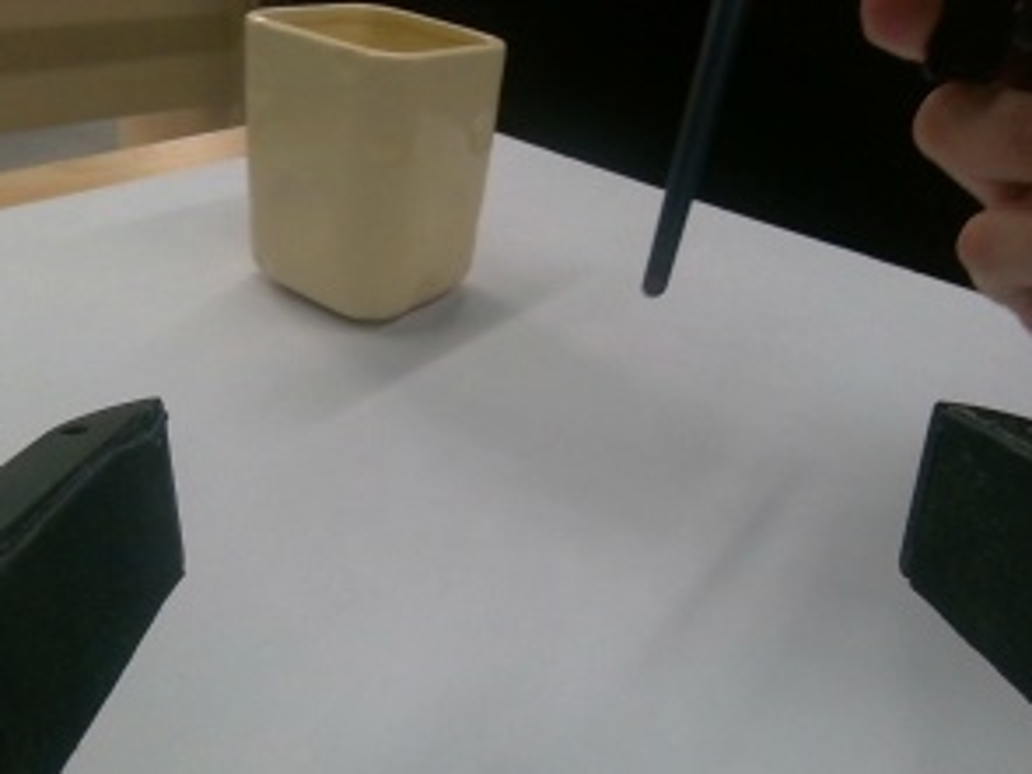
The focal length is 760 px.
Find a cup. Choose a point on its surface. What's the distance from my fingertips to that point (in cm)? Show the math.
Where the fingertips would meet: pixel (529, 434), depth ≈ 11.2 cm
Cup: pixel (372, 78), depth ≈ 26.6 cm
Forward = object depth - fingertip depth = 26.6 - 11.2 = 15.4 cm
Right of the fingertips ≈ -4.1 cm
Down from the fingertips ≈ -12.2 cm
Distance = √(forward² + right² + down²) = √(15.4² + (-4.1)² + (-12.2)²) = 20.1 cm
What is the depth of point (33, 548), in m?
0.067
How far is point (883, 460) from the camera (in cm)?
30.1
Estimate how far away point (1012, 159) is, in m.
0.168
